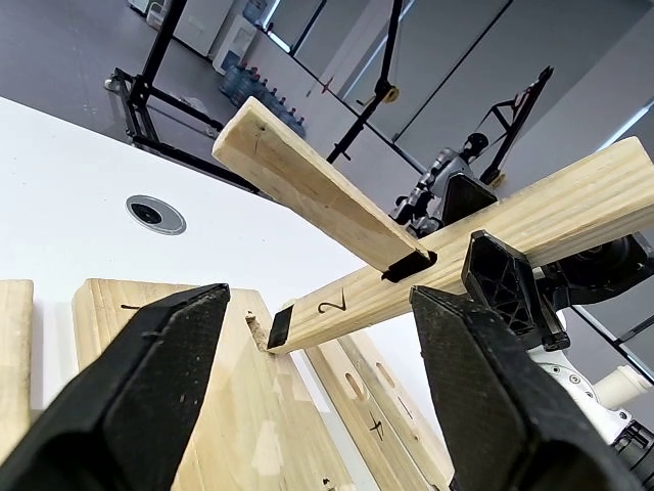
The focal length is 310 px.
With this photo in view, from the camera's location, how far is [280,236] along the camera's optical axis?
47.2cm

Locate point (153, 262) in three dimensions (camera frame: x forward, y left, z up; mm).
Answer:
(274, 152, 5)

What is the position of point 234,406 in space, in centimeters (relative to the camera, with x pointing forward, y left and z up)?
(19.6, 5.8, -8.7)

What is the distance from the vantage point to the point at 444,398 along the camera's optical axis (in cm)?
7.5

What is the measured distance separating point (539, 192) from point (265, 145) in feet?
0.442

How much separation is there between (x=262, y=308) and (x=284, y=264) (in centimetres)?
14.3

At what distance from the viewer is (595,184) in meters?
0.140

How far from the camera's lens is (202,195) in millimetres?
409

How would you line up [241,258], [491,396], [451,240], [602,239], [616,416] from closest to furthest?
[491,396], [602,239], [451,240], [616,416], [241,258]

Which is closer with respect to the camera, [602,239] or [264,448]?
[602,239]

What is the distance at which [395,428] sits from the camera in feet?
0.965

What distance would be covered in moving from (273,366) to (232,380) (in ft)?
0.129

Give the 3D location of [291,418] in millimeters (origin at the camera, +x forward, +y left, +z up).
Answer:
(218, 25, -106)

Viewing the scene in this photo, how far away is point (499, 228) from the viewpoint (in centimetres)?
15.9

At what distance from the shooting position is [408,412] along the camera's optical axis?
32.4 cm

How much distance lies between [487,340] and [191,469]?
16.2 cm

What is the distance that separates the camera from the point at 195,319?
7.7 cm

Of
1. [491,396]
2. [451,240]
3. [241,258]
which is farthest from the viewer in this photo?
[241,258]

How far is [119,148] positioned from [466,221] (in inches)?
15.25

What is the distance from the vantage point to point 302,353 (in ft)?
1.036

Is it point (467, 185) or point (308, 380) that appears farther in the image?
point (308, 380)

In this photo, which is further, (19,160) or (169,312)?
(19,160)

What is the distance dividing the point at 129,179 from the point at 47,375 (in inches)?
9.32
